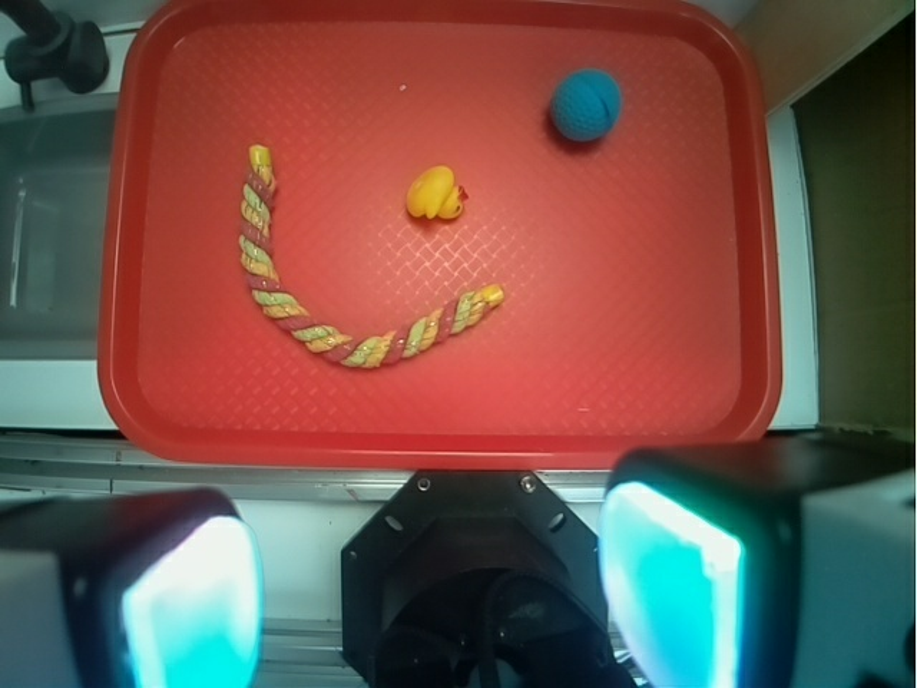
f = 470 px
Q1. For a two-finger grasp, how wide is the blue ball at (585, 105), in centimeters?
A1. around 4.2 centimeters

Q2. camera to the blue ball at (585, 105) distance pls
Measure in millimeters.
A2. around 272 millimeters

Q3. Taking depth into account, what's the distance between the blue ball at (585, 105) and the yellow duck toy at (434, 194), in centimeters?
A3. around 10.4 centimeters

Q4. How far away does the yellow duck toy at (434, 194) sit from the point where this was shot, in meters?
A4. around 0.274 meters

